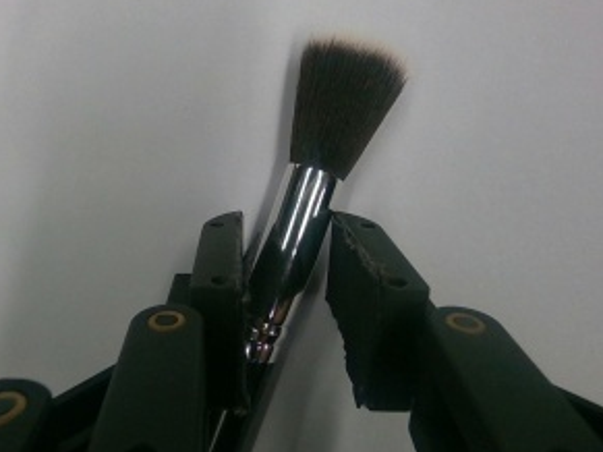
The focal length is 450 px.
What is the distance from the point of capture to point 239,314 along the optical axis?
7.2cm

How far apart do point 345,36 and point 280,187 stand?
0.045 m

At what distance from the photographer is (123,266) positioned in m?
0.113

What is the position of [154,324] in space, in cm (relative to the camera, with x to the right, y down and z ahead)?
(-2.2, 1.5, 6.4)

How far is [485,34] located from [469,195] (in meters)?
0.041

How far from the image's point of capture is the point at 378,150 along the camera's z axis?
0.384 feet

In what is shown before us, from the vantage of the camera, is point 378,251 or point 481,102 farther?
point 481,102

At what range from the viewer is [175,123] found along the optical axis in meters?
0.114

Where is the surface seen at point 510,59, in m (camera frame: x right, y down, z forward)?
(0.052, -0.042, 0.119)

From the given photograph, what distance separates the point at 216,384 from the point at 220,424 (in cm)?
2.9

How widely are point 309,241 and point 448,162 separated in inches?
1.81

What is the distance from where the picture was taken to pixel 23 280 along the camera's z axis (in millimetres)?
112

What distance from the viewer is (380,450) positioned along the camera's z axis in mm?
117

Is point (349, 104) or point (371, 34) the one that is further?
point (371, 34)

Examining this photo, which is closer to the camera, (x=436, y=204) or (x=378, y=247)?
(x=378, y=247)

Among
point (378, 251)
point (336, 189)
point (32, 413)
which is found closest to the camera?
point (32, 413)

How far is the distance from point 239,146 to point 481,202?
6.3 cm

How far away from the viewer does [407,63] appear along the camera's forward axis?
0.385 ft

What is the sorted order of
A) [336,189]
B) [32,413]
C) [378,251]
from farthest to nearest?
[336,189] > [378,251] > [32,413]

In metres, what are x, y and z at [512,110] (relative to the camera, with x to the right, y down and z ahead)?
(0.052, -0.029, 0.119)

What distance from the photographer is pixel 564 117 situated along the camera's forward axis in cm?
12.0

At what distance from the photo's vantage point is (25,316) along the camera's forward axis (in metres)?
0.112

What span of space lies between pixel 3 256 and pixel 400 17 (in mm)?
122
